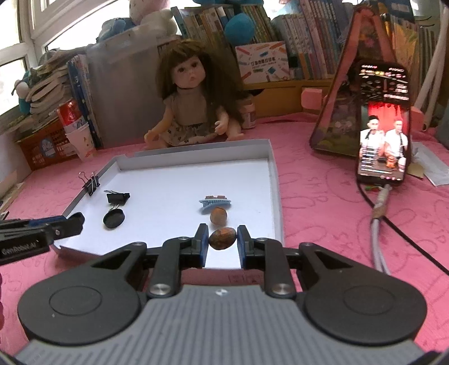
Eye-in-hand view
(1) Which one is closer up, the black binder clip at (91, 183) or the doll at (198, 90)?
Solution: the black binder clip
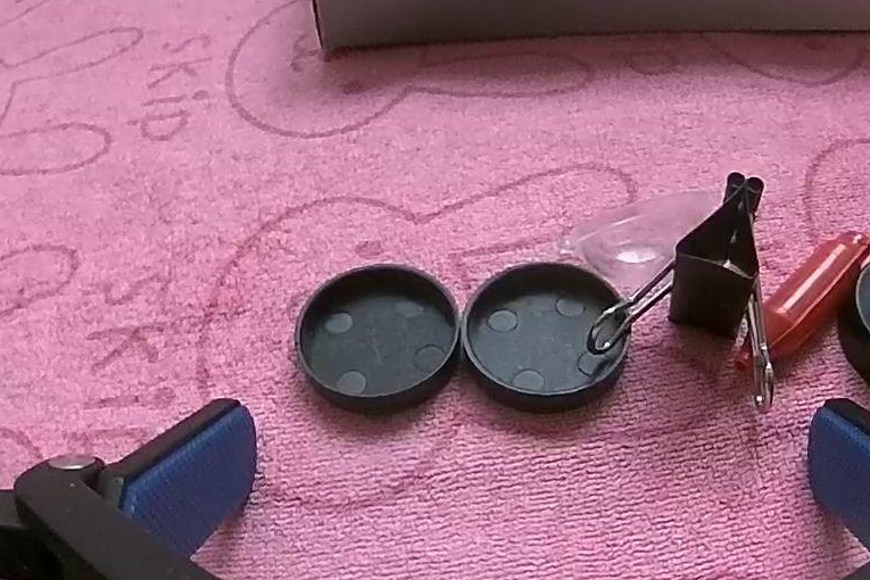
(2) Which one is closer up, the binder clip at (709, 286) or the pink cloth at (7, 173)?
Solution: the binder clip
